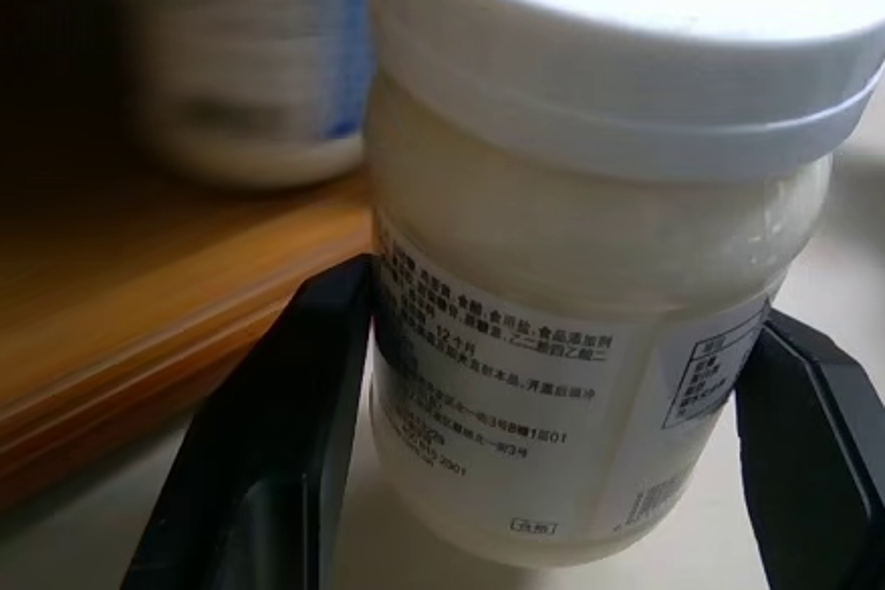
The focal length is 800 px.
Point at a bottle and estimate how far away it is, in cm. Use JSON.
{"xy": [607, 196], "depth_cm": 7.0}
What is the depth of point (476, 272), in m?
0.08
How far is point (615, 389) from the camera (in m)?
0.09
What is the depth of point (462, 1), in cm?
6.4
